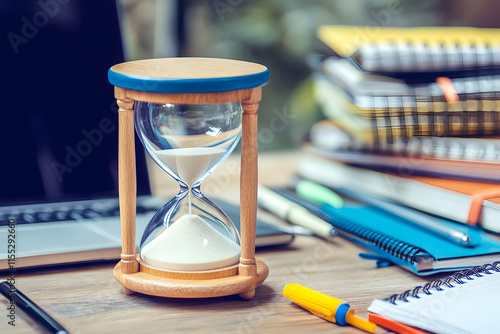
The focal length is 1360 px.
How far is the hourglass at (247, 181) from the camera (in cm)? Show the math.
Edges: (188, 58), (190, 298)
True size across the line of sight ≈ 14.5 cm
Apparent size = sqrt((190 - 188)^2 + (298 - 58)^2) = 240 px
Distance from the camera = focal length * true size / apparent size = 1360 * 14.5 / 240 = 82.2 cm
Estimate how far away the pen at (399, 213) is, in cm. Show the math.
Edges: (336, 189), (481, 236)
True size across the line of sight ≈ 10.7 cm
Apparent size = sqrt((481 - 336)^2 + (236 - 189)^2) = 152 px
Distance from the camera = focal length * true size / apparent size = 1360 * 10.7 / 152 = 95.7 cm
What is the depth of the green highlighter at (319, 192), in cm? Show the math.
Edges: (295, 186), (344, 202)
True size across the line of sight ≈ 4.0 cm
Apparent size = sqrt((344 - 295)^2 + (202 - 186)^2) = 52 px
Distance from the camera = focal length * true size / apparent size = 1360 * 4.0 / 52 = 104.6 cm
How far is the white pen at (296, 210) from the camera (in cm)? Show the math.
Edges: (257, 192), (336, 235)
True size across the line of sight ≈ 6.6 cm
Apparent size = sqrt((336 - 257)^2 + (235 - 192)^2) = 90 px
Distance from the camera = focal length * true size / apparent size = 1360 * 6.6 / 90 = 99.7 cm
